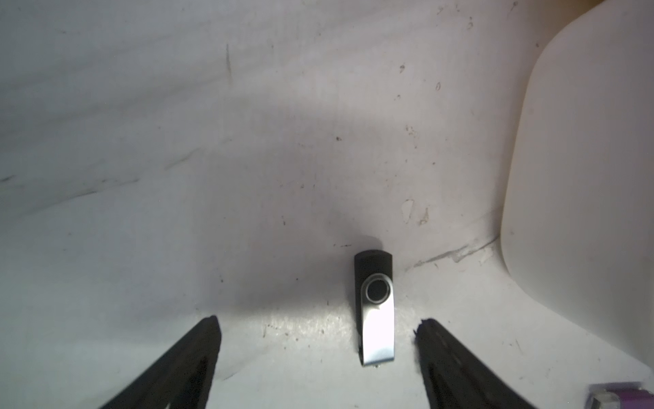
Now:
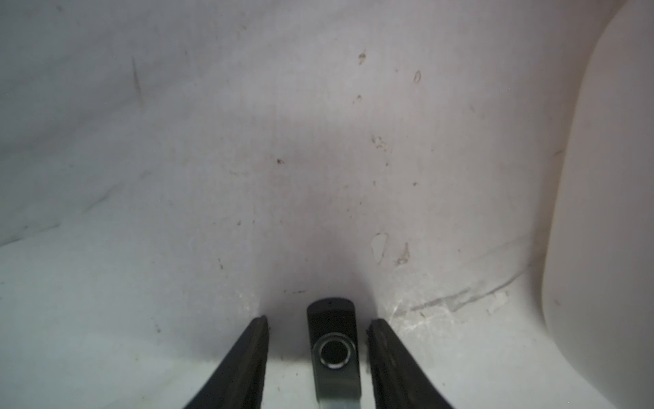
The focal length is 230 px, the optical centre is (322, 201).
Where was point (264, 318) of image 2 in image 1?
[318, 266]
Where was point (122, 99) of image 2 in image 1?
[213, 76]
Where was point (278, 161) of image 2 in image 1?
[337, 138]
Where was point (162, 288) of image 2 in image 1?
[229, 242]
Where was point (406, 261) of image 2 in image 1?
[425, 222]
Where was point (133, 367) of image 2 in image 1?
[192, 317]
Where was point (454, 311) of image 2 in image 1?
[457, 262]
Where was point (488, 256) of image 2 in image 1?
[480, 219]
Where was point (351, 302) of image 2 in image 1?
[387, 252]
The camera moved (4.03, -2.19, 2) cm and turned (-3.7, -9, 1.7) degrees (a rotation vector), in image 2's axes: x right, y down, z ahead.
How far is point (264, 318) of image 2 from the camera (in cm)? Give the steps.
In image 1: (318, 266)
Lens distortion: small, but non-square pixels can throw off triangulation
Depth by eye ≈ 9.3 cm
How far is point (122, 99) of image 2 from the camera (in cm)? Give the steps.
In image 1: (213, 76)
Lens distortion: small, but non-square pixels can throw off triangulation
Depth by eye ≈ 8.4 cm
